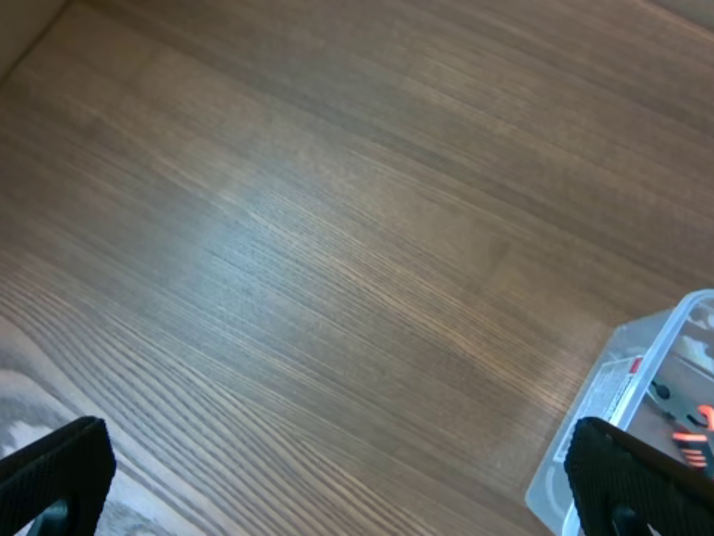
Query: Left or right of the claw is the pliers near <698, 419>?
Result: right
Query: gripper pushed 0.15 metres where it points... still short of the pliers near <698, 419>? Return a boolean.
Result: true
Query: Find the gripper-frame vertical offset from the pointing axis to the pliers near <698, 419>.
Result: down 0.189 metres
